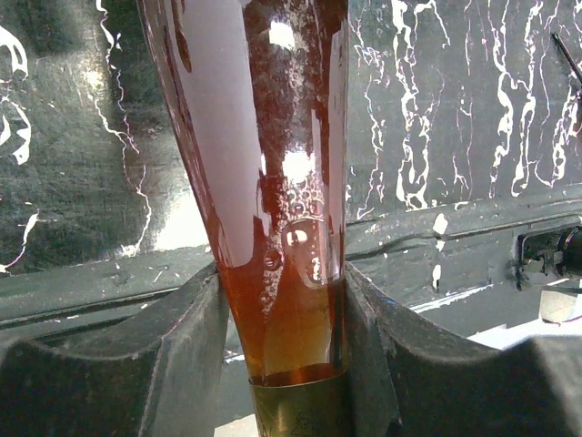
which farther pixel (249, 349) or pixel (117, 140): Pixel (117, 140)
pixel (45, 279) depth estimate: 26.8 cm
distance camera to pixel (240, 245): 11.2 cm
